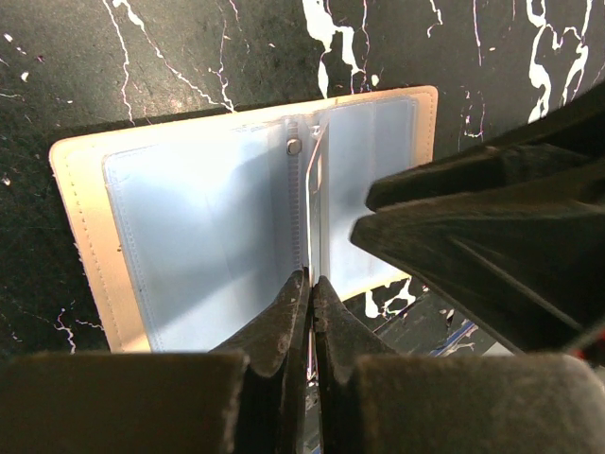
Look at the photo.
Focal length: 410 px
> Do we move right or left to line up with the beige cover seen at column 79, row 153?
left
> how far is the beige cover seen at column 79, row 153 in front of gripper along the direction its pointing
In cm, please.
1.2cm or so.
